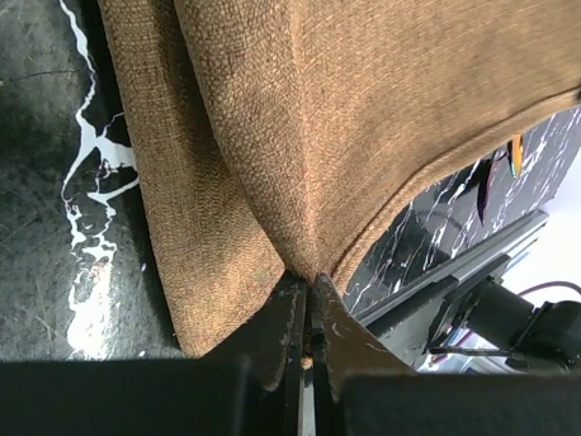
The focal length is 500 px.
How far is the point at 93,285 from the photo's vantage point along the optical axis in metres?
0.145

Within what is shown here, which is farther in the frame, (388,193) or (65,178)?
(388,193)

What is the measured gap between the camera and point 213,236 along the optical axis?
0.161m

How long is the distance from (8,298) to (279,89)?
8.6cm

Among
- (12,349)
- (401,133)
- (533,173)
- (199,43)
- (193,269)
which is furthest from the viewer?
(533,173)

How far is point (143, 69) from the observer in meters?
0.117

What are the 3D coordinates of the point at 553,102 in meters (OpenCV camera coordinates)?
(0.134, -0.059, 0.242)

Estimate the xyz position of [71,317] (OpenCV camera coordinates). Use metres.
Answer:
(-0.063, 0.029, 0.145)

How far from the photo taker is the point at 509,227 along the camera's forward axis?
59.2 cm

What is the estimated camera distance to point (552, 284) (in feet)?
2.524

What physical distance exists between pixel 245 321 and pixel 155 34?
0.222 feet

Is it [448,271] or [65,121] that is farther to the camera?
[448,271]

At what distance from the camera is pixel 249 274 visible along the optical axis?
0.186 meters

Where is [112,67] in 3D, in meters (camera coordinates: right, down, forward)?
(-0.041, -0.035, 0.117)

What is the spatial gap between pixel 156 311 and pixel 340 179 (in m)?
0.081

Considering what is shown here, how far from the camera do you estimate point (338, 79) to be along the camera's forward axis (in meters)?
0.166

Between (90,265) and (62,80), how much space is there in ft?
0.176

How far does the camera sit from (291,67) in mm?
128

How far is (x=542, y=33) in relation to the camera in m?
0.239

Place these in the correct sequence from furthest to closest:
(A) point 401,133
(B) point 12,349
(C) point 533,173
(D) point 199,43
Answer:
1. (C) point 533,173
2. (A) point 401,133
3. (B) point 12,349
4. (D) point 199,43

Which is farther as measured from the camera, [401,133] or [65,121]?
[401,133]

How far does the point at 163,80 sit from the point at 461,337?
507 mm

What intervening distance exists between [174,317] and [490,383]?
15.1 centimetres
